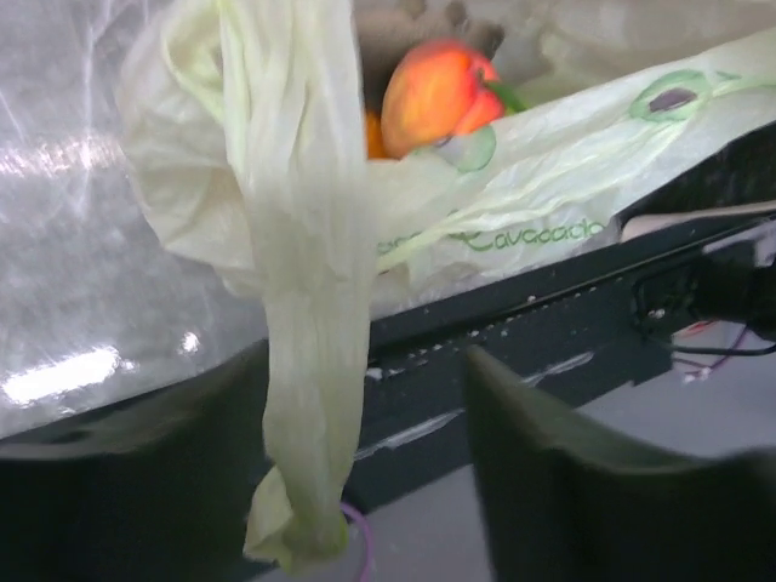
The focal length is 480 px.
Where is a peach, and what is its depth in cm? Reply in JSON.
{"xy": [438, 97], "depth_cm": 25.8}
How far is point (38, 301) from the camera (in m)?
0.284
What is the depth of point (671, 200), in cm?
43.3
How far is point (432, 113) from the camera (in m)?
0.262
